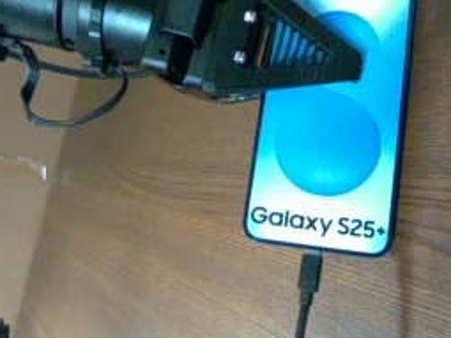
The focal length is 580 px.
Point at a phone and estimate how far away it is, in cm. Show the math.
Pixel: (321, 206)
Edge pixels: (263, 100), (404, 115)
Size in the image = √((404 - 263)² + (115 - 100)²) = 142 px
Real size ≈ 7.4 cm
Depth = focal length · real size / size in the image = 580 · 7.4 / 142 = 30.2 cm
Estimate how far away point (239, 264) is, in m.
0.41
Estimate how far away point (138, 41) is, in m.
0.29
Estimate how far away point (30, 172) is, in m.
0.90
